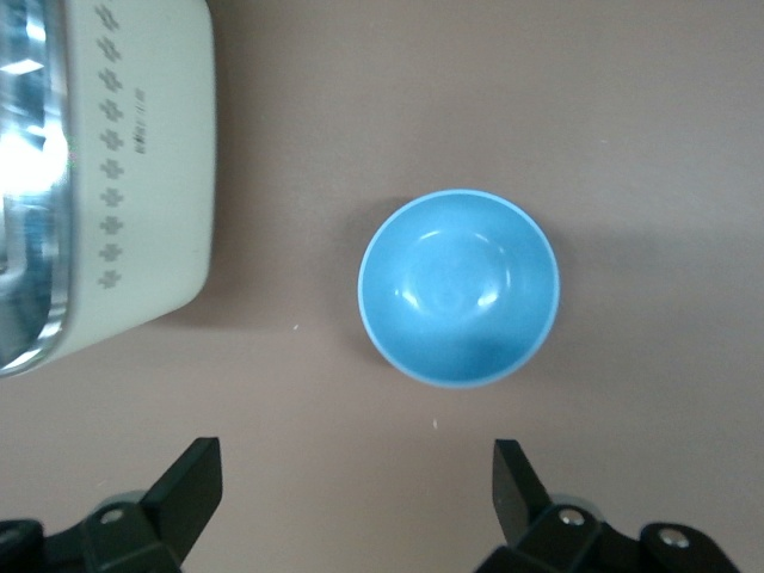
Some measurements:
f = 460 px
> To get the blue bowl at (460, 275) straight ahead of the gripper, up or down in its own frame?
Up.
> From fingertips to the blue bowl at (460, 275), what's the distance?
206 millimetres.
